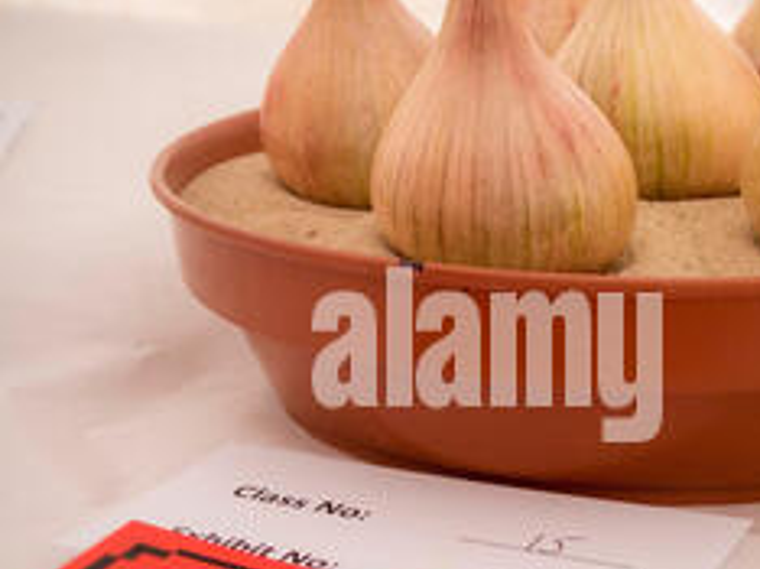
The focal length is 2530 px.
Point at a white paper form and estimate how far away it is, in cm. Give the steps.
Pixel: (440, 531)
Edges: (102, 512), (719, 564)
Apparent size = √((719 - 102)² + (564 - 512)²) = 619 px
Physical size ≈ 10.5 cm
Depth = focal length · physical size / apparent size = 2530 · 10.5 / 619 = 42.9 cm
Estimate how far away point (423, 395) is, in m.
0.43
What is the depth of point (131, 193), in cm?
59.1
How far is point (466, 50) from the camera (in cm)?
43.1
